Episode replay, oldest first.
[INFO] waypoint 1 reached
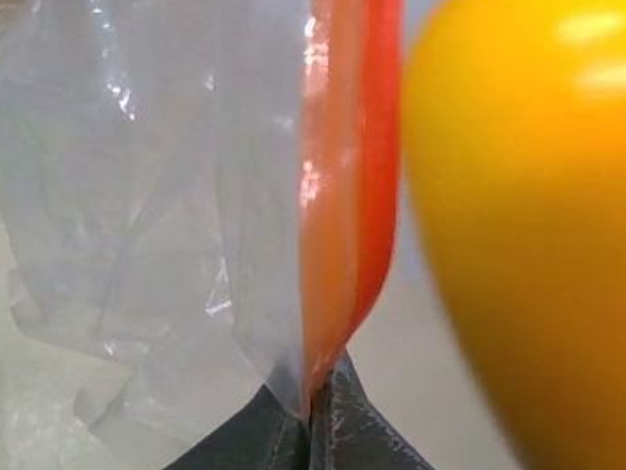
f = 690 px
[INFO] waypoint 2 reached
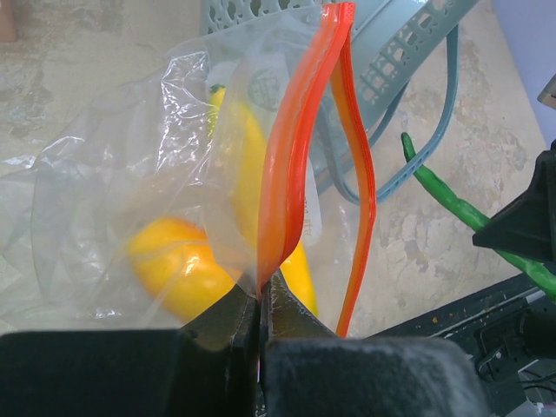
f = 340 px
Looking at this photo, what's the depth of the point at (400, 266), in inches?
17.6 inches

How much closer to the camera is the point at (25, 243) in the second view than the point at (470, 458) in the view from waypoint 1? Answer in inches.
3.5 inches

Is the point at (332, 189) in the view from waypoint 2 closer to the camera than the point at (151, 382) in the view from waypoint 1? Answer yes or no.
no

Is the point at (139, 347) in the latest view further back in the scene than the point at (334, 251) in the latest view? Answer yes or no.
no

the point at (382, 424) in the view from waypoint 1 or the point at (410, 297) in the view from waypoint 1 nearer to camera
the point at (382, 424) in the view from waypoint 1

